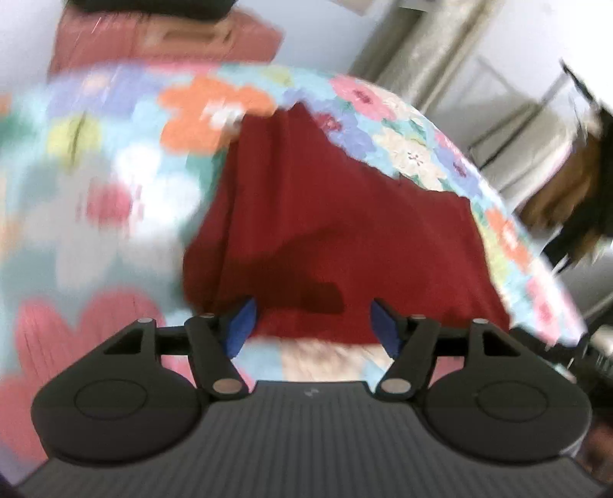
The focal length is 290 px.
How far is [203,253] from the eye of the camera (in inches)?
6.92

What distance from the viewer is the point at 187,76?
0.961 ft

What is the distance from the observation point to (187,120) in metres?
0.252

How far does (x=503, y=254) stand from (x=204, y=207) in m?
0.495

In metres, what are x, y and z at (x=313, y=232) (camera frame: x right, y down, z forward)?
(0.003, -0.004, 0.212)

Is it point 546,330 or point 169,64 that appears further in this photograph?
point 546,330

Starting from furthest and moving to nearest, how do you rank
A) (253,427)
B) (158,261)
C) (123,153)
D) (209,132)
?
(209,132), (123,153), (158,261), (253,427)

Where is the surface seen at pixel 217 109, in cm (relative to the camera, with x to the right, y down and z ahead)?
(-10.2, -14.3, 28.4)

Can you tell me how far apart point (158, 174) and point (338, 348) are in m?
0.189

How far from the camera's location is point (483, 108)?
105.1 cm

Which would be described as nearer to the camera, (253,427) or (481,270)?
(253,427)

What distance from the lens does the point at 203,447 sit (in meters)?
0.041

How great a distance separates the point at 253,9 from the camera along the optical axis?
0.605 metres

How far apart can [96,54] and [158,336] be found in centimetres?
40.4

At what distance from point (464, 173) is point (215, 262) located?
22.90 inches

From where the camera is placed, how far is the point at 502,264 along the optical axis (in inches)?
16.19

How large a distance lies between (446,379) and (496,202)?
2.253ft

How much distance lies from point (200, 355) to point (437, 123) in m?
1.462

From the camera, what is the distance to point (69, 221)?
147 millimetres

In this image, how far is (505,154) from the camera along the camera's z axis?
0.827 m

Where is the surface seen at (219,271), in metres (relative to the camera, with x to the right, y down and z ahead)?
(-0.055, 0.020, 0.170)

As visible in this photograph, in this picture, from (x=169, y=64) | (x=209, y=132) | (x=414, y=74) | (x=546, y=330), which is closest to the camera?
(x=209, y=132)

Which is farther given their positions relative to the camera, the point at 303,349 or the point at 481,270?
the point at 481,270
